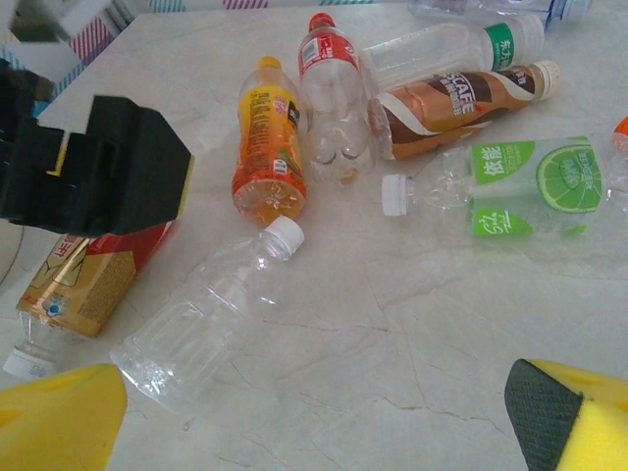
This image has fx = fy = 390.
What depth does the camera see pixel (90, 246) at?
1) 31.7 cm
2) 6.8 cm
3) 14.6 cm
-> 1) 31.7 cm
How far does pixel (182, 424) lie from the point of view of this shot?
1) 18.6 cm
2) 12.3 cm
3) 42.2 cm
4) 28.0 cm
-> 4) 28.0 cm
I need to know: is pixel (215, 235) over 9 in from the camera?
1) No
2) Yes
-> 2) Yes
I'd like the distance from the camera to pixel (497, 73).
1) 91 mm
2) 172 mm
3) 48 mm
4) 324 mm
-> 4) 324 mm
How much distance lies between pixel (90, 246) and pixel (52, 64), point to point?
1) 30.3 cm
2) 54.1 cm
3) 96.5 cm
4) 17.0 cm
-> 2) 54.1 cm
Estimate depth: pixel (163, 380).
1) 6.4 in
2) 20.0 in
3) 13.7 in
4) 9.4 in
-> 4) 9.4 in
